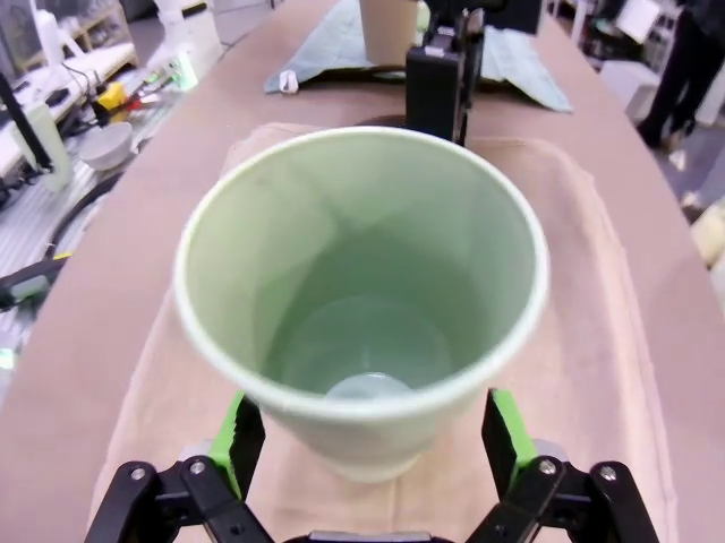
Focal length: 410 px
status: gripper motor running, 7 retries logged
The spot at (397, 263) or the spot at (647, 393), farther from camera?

The spot at (647, 393)

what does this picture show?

a pale green cup sits between the black and green fingers of a gripper, with another cup, blue cloth and cluttered work areas behind it.

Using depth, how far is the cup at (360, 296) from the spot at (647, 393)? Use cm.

20.9 cm

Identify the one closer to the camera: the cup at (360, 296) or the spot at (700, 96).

The cup at (360, 296)

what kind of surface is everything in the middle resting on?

it's a brownish table with a light pinkish cloth laid over it.

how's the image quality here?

it's bright but a bit soft, with the background looking blurry and washed out.

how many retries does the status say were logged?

it says 7 retries were logged.

